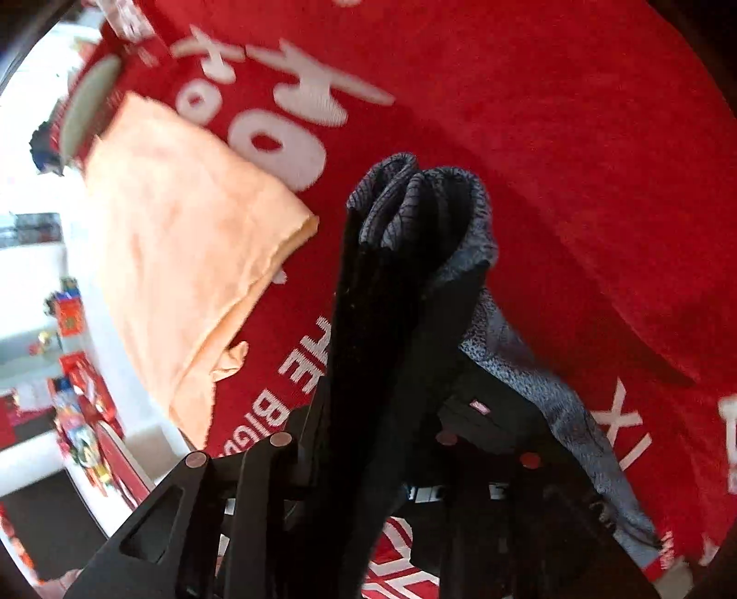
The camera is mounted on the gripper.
In camera coordinates, the spot at column 314, row 84 has a depth of 21.1 cm.
In camera coordinates, the spot at column 605, row 320 has a depth of 18.0 cm.
The range from the camera to the spot at column 188, row 265 is 24.7 cm.
Seen from the camera, the spot at column 218, row 469 lies at a depth of 6.7 cm.
Looking through the camera, the spot at column 182, row 271 is about 25.0 cm away.
The depth of the spot at column 304, row 179 is 22.7 cm.
In camera coordinates, the spot at column 178, row 218 has a depth of 24.8 cm.
